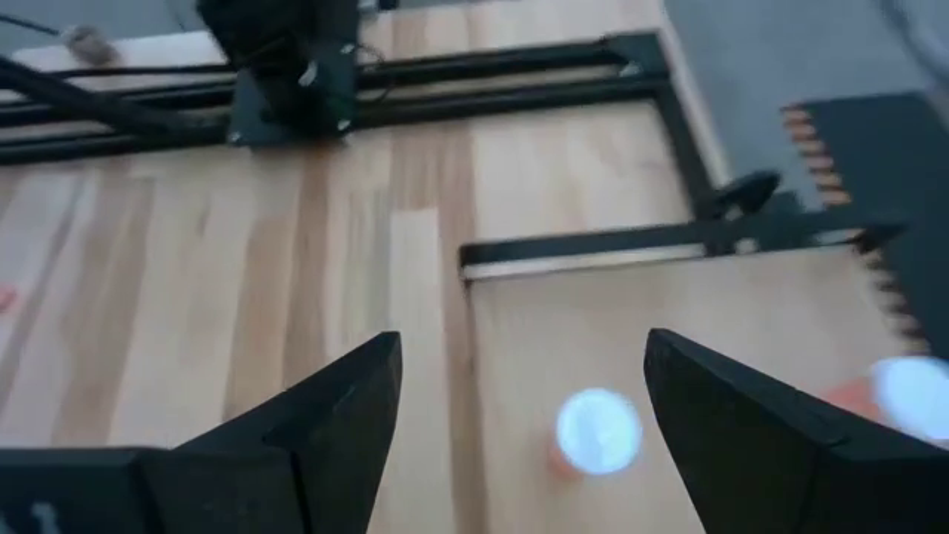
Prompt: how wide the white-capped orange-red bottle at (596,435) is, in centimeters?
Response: Probably around 2.8 centimeters.

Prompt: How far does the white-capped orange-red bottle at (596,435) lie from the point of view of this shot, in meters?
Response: 0.151 meters.

